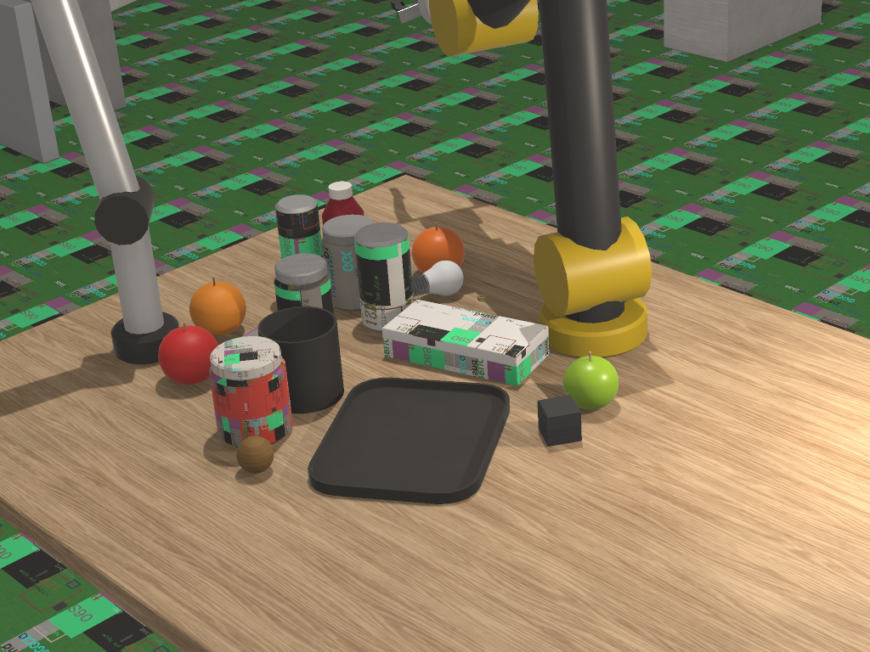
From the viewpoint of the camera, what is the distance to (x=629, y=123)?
455.8cm

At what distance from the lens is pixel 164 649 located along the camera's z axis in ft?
8.645

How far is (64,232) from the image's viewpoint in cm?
414.5

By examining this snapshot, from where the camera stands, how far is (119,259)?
195.0cm

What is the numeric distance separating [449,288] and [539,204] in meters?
2.052

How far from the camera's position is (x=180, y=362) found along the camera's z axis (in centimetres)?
190.6

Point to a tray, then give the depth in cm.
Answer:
[410, 441], 179.4 cm

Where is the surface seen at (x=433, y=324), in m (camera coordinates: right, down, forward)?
(-0.002, -0.002, 1.954)

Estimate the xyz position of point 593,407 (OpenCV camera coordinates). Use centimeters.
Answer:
(17.4, 9.0, 181.6)

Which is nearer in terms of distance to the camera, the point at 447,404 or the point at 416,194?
the point at 447,404

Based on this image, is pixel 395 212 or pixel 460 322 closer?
pixel 460 322

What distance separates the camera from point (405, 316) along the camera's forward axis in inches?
77.90

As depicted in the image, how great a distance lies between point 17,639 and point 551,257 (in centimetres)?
126.2

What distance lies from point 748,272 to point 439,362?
6.219 ft

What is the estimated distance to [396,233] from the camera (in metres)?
1.994

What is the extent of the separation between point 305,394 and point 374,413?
0.263 ft

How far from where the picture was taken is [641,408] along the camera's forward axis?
1.829m

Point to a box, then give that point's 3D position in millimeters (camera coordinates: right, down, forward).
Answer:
(466, 341), at (37, 18, 1911)

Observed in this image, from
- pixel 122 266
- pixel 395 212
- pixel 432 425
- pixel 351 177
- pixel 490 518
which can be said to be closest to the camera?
pixel 490 518
